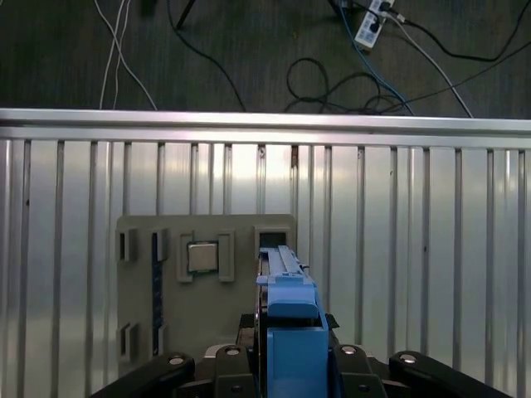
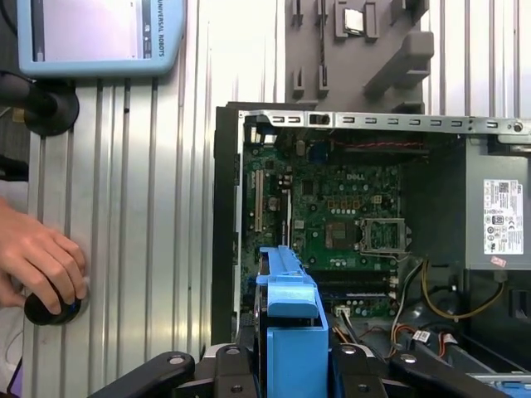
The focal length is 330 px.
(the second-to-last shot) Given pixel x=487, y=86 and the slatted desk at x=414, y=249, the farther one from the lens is pixel x=487, y=86.
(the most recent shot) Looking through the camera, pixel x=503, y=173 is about 34.0 centimeters away.
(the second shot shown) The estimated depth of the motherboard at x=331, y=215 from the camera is 47.2 centimeters.
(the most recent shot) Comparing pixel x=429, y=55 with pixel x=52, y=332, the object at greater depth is pixel x=52, y=332.
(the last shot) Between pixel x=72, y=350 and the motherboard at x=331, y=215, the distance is 42.2 centimeters.
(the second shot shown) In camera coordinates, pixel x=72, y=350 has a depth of 47.0 centimeters.
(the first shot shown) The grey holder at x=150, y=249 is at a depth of 38.0 centimeters.
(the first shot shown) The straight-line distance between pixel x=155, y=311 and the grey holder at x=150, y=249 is 6.9 centimeters.
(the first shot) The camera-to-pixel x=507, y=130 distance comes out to 39.8 centimeters.
